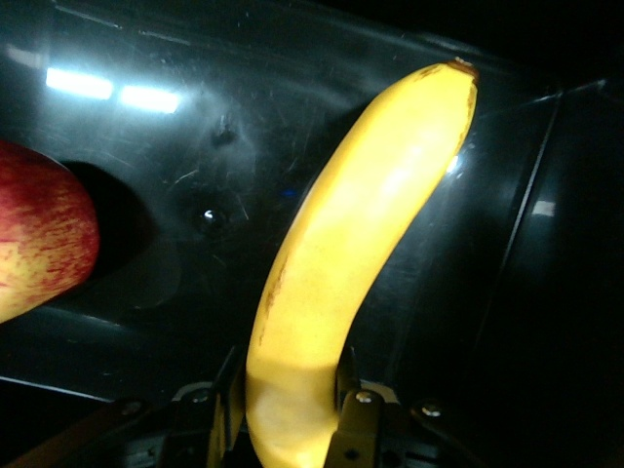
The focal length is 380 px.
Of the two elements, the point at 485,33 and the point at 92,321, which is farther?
the point at 92,321

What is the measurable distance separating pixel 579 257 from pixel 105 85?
0.223m

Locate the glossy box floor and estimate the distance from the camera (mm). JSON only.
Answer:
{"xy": [175, 147], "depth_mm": 180}

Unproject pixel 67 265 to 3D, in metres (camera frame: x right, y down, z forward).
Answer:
(-0.095, 0.011, 0.144)

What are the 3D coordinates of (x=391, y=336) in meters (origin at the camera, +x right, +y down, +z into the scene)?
(0.040, 0.052, 0.199)

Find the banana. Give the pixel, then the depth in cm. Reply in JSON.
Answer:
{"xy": [342, 273], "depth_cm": 12.3}

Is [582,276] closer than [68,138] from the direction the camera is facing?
Yes

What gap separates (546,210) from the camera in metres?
0.177

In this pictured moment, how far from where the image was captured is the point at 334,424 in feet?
0.447

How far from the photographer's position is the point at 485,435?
0.099 meters

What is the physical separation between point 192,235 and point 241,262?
1.08 inches

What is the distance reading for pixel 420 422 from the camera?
0.349 ft

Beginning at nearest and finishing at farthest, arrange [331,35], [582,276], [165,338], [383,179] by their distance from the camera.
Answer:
[383,179]
[582,276]
[331,35]
[165,338]

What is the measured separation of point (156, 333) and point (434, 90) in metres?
0.171

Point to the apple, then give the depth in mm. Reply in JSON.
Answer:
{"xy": [39, 238], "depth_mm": 130}

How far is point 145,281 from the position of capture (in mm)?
190

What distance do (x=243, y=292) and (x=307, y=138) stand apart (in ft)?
0.273

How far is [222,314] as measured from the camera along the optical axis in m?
0.194

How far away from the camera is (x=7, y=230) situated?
0.399ft

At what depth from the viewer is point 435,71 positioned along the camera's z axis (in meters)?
0.123
